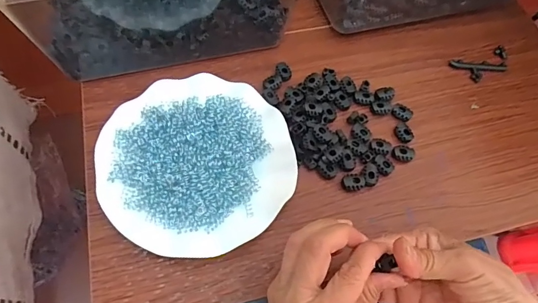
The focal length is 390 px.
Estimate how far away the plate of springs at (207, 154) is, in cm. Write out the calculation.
Edges: (94, 165), (297, 165)
True size: about 20.2 cm
Size in the image = 297 - 94 = 203 px
Depth = focal length * true size / size in the image = 390 * 20.2 / 203 = 38.8 cm
